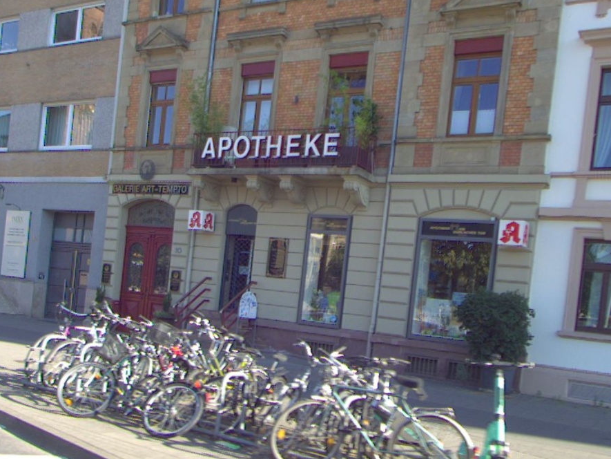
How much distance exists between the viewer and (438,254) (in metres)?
17.7

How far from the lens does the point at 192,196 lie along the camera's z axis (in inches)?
771

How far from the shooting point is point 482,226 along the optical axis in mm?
15576

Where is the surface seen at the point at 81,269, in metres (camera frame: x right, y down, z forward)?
(-7.48, 1.29, 22.54)

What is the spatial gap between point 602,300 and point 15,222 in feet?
61.5

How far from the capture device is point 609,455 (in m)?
8.97

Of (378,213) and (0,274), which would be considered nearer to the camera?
(378,213)

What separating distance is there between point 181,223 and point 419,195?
23.4ft

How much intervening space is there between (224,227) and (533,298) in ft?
27.9

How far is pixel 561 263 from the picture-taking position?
1470 cm

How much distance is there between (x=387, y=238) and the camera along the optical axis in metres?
16.5

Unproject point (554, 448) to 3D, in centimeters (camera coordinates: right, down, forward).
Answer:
(337, 286, 908)

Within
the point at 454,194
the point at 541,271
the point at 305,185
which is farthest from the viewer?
the point at 305,185

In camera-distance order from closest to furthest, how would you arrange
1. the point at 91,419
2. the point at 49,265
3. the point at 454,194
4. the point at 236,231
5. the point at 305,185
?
the point at 91,419 → the point at 454,194 → the point at 305,185 → the point at 236,231 → the point at 49,265

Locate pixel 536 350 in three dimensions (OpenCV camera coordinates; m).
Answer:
(4.98, 2.51, 14.67)

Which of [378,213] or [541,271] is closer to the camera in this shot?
[541,271]

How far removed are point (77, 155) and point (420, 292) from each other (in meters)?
12.5

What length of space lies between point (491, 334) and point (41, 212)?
1577 cm

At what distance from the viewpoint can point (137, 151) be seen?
2080 cm

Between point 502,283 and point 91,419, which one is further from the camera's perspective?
point 502,283

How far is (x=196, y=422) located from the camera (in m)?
6.49

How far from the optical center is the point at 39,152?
23.4 meters

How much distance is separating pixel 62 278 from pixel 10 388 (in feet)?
50.7
